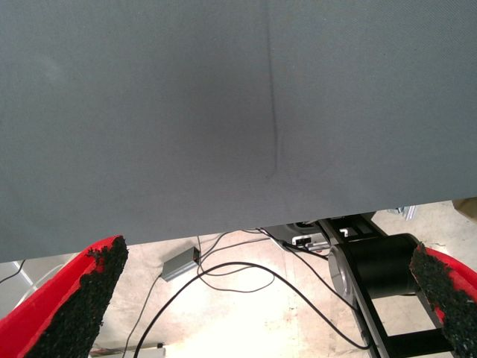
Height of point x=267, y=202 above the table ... 0.0 centimeters.
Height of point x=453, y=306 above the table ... 20.7 centimeters.
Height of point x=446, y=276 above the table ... 20.0 centimeters.
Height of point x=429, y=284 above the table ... 19.7 centimeters.
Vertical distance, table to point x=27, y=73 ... 0.0 centimeters.
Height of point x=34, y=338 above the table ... 21.3 centimeters.
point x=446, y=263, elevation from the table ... 19.8 centimeters.
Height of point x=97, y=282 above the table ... 19.6 centimeters.
